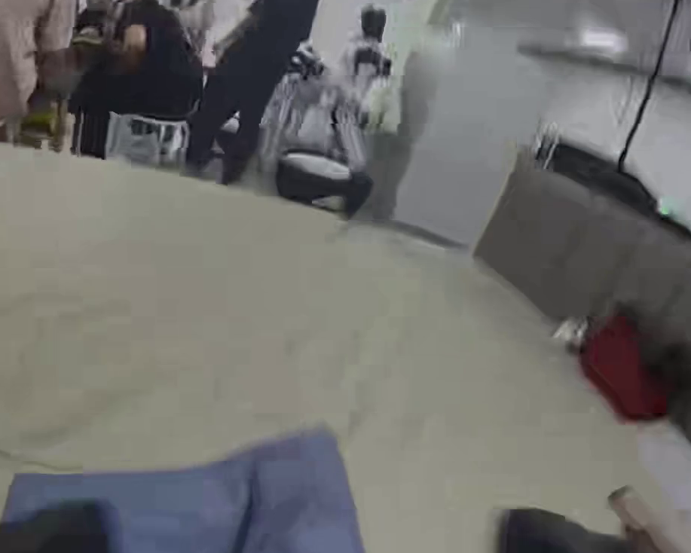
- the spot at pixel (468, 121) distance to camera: 3.19 m
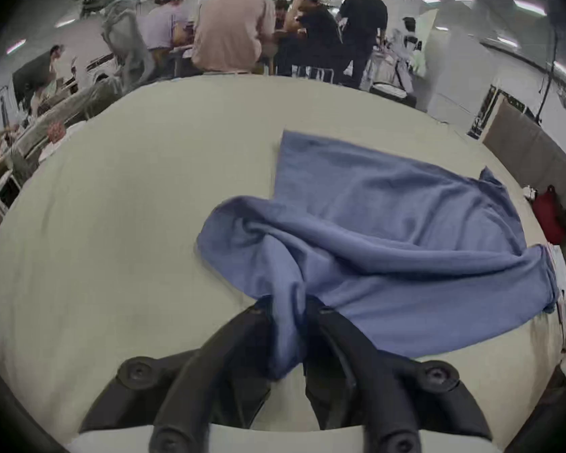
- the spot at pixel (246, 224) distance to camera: 0.17 m
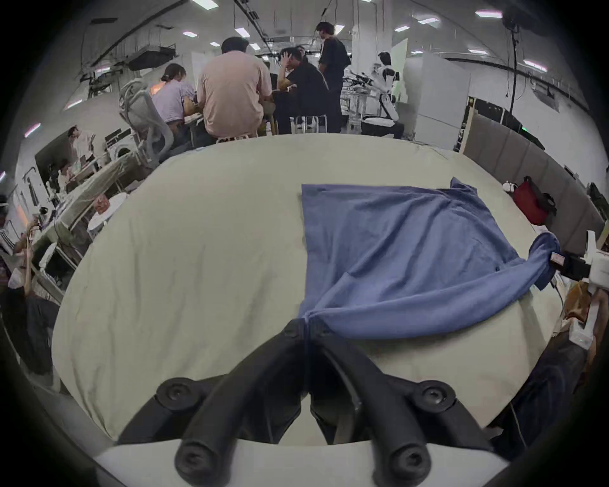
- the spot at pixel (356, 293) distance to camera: 0.24 m
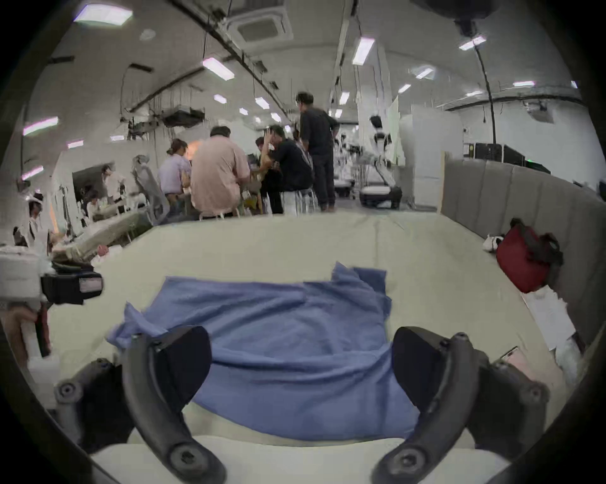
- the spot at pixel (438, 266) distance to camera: 0.43 m
